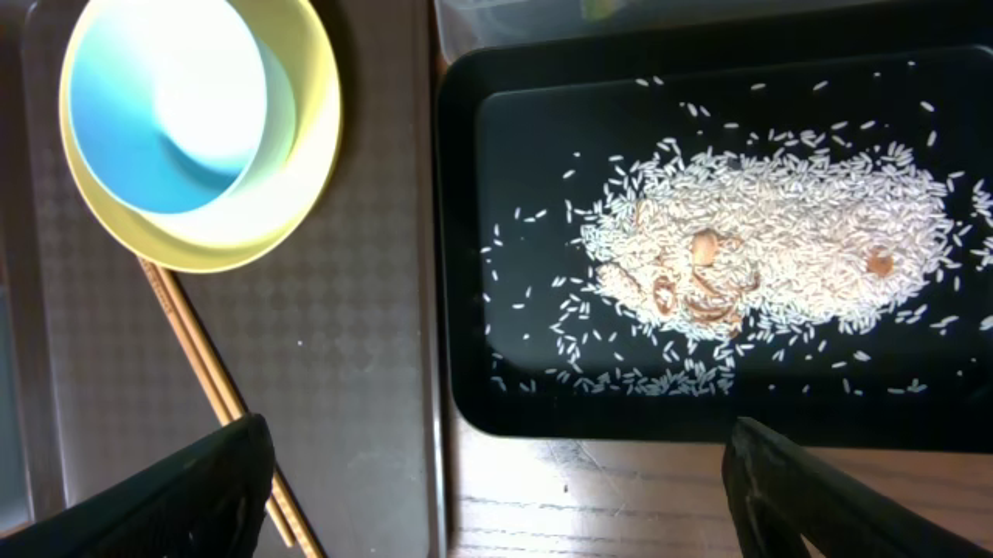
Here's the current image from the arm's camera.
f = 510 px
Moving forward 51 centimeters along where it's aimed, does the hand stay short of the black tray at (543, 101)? no
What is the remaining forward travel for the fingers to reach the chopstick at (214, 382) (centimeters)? Roughly 19.2 centimeters ahead of the tips.
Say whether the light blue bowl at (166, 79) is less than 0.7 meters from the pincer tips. yes
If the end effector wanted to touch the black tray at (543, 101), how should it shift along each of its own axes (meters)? The fingertips will meet the black tray at (543, 101) after a gripper-frame move of 0.026 meters to the right, 0.045 meters up and 0.211 meters forward.
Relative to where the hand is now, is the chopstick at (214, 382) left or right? Hmm, left.
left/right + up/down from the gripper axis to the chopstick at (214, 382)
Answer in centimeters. In gripper coordinates, pointing the fingers straight at the chopstick at (214, 382) calls for a shift of 18.0 centimeters to the left and 12.5 centimeters down.
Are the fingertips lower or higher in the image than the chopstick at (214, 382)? The fingertips are lower in the image.
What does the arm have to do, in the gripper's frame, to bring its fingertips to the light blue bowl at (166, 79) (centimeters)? The gripper should go 20.3 centimeters to the left, 5.4 centimeters up and 25.7 centimeters forward.
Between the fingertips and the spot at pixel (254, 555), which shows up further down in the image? In the image, the spot at pixel (254, 555) appears further down.
